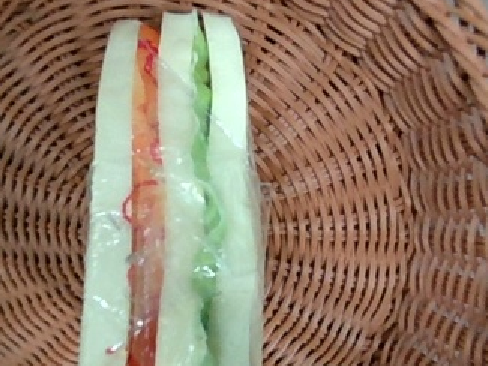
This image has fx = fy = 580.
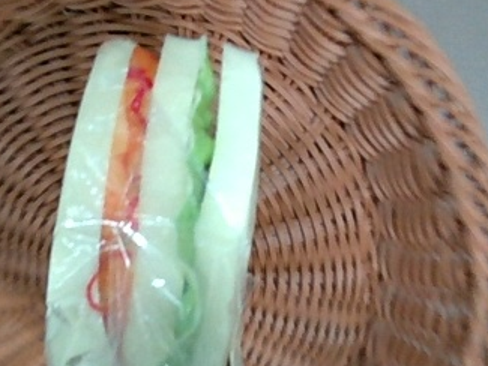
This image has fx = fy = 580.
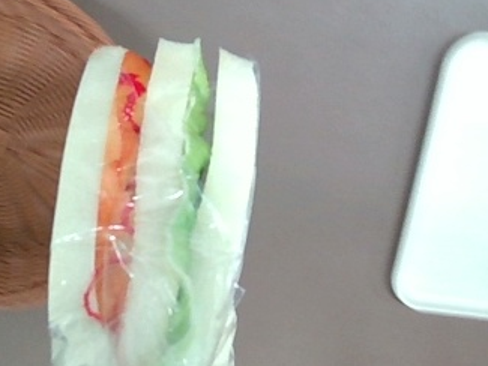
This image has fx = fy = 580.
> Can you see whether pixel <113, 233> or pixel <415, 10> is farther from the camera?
pixel <415, 10>
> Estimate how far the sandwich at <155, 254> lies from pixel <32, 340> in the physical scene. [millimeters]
522 millimetres
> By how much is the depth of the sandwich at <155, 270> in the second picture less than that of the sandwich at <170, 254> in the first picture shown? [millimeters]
32 millimetres
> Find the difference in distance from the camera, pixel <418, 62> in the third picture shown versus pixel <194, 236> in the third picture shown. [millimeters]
387 millimetres
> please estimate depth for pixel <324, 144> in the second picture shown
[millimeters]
242 millimetres
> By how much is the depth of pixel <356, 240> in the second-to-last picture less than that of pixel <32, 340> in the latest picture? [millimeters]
336 millimetres
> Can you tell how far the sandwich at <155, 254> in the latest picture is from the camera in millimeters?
126 millimetres
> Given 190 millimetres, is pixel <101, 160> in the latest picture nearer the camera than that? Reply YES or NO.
YES
